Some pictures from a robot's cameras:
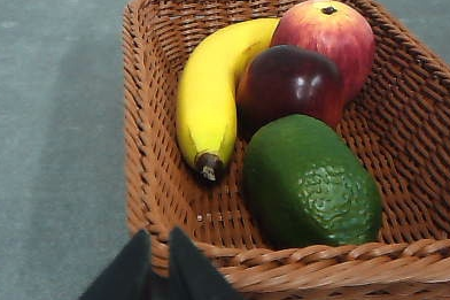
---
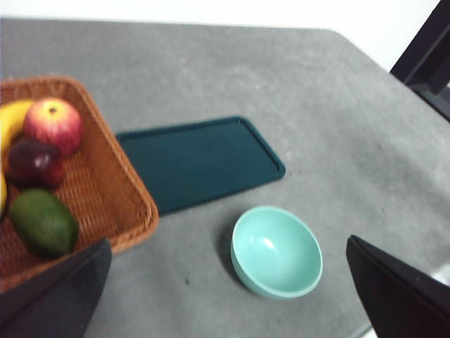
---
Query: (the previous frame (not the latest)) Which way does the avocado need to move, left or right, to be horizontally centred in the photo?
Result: left
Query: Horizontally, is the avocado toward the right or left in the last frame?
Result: left
